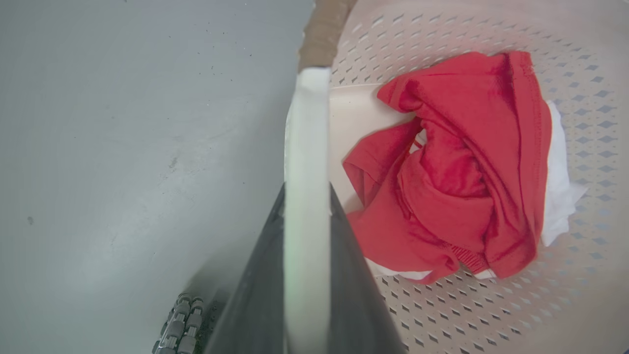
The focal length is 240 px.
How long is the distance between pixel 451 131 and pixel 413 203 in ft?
0.244

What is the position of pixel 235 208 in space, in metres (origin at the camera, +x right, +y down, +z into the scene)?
(-0.087, 0.044, 0.272)

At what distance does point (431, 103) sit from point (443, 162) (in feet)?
0.179

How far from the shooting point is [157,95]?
0.250 meters

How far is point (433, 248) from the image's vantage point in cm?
22.4

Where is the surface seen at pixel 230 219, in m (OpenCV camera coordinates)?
(-0.093, 0.056, 0.272)

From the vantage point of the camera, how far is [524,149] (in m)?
0.201

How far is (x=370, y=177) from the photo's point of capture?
0.807ft

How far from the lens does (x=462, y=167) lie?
0.216 m

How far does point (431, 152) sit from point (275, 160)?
160 mm

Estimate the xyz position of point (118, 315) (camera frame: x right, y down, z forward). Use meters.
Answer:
(-0.216, 0.163, 0.257)

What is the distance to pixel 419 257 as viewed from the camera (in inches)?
8.85

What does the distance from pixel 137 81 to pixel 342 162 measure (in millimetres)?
229

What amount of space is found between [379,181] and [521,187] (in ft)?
0.398

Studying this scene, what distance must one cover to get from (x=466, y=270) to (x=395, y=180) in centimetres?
12.8

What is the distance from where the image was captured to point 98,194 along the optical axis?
245 mm

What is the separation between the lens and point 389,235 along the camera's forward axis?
22.8 centimetres

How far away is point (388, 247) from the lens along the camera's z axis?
22.8cm
